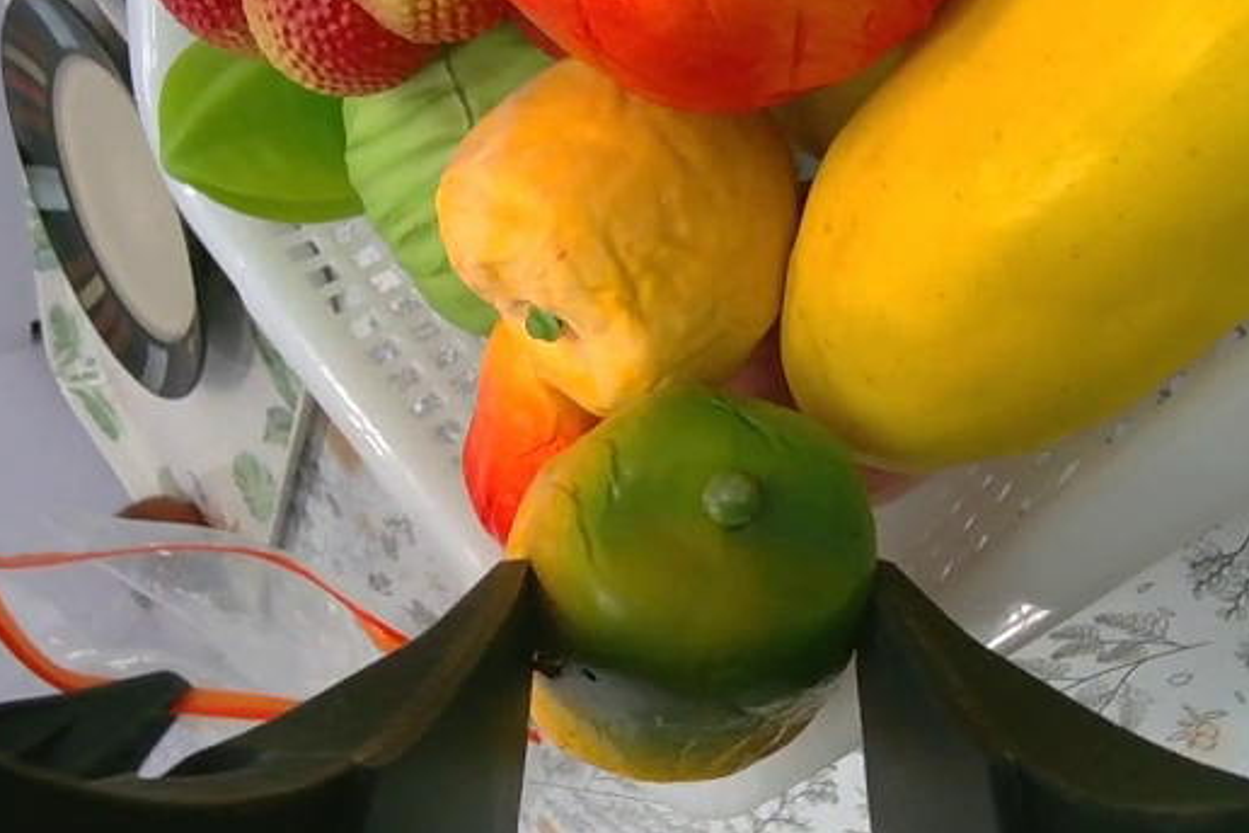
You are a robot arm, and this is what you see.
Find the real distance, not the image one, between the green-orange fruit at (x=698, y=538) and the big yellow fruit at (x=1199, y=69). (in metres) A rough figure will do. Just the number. 0.08
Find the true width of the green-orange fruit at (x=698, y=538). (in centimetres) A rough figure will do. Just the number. 4
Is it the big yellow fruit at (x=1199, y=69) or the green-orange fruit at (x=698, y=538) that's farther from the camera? green-orange fruit
